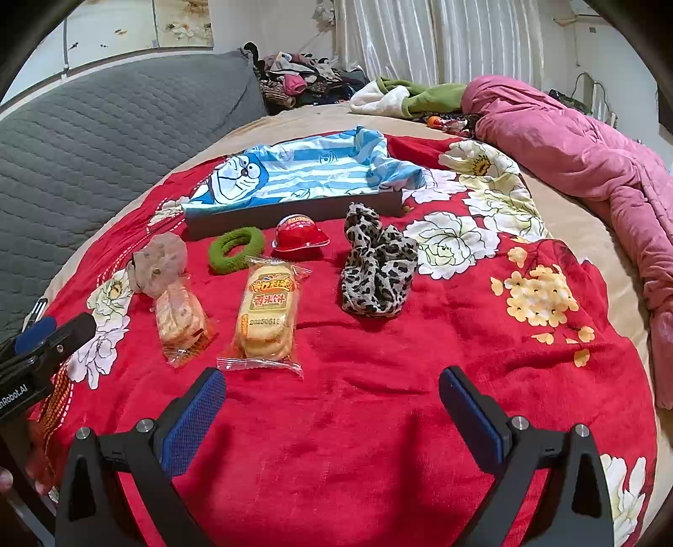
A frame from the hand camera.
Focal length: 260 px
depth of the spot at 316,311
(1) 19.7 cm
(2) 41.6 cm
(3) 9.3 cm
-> 1
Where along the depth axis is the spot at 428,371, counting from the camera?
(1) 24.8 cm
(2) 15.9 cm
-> 2
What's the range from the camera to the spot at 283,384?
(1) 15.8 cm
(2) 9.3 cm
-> 1
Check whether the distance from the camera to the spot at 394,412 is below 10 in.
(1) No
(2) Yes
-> 2
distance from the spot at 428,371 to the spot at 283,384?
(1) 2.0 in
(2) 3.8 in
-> 2
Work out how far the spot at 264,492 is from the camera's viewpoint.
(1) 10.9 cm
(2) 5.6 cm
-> 1
